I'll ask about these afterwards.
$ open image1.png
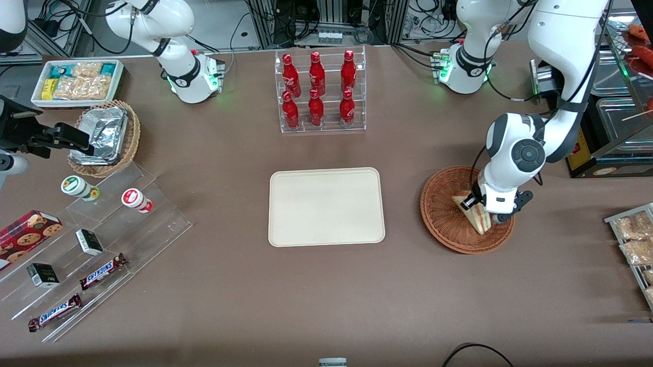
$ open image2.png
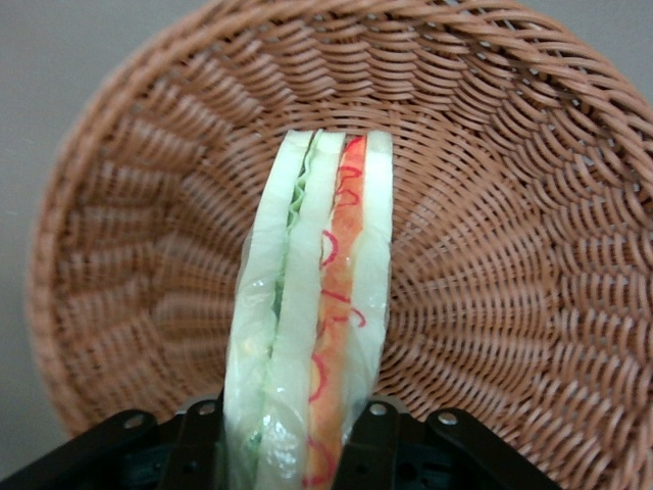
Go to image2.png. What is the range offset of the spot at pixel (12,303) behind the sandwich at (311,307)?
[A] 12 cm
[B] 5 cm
A
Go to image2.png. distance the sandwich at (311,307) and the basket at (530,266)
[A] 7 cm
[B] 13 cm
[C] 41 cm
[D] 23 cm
B
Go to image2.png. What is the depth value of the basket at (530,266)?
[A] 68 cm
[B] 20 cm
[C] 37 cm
B
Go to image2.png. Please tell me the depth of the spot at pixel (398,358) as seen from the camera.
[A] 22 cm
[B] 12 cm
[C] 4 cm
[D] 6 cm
A
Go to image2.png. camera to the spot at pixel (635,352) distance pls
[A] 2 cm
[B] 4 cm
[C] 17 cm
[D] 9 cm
C
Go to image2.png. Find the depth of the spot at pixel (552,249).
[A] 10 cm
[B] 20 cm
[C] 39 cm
B
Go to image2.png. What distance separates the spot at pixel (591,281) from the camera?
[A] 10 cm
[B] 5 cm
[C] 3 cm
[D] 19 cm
D
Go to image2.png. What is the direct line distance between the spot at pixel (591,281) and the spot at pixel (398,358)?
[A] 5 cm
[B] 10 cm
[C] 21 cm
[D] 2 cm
B
